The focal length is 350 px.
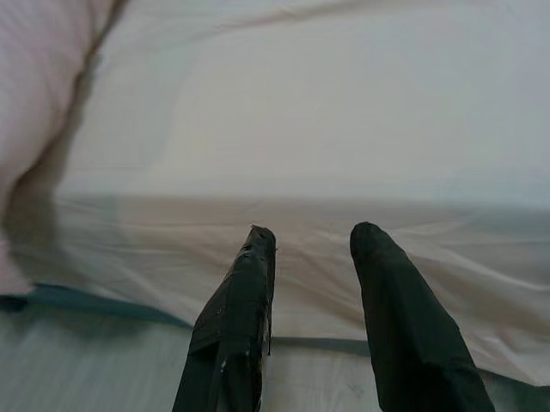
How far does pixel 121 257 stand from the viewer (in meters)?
0.304

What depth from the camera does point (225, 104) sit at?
11.62 inches

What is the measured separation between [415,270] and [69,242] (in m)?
0.302

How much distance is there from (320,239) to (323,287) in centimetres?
5.7

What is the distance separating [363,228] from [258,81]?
0.233 m

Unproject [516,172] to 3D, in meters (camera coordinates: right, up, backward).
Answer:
(0.141, 0.021, -0.208)

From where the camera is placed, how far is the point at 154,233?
0.274 m

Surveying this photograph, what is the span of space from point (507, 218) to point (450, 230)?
0.101ft

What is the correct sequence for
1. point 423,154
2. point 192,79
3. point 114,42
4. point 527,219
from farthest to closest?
1. point 114,42
2. point 192,79
3. point 423,154
4. point 527,219

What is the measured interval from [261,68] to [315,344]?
46.2 cm

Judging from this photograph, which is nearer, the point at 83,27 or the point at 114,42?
the point at 83,27

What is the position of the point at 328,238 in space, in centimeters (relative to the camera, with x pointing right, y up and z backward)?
(3.4, -2.1, -24.2)

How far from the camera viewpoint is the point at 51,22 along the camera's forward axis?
28.7 cm

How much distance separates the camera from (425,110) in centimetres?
24.7

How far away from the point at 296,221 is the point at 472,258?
0.376 ft

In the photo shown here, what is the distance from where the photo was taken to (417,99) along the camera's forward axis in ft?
0.833

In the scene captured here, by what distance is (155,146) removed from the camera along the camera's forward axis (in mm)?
283

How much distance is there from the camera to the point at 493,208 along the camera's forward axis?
0.203 metres

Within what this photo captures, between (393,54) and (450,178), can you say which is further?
(393,54)

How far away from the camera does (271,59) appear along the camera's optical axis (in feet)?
1.039

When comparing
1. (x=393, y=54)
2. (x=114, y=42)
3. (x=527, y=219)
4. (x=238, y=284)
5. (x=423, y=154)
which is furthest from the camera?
(x=114, y=42)

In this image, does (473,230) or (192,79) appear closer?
(473,230)

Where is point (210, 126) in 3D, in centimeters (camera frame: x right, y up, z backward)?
(-5.6, 6.5, -28.3)
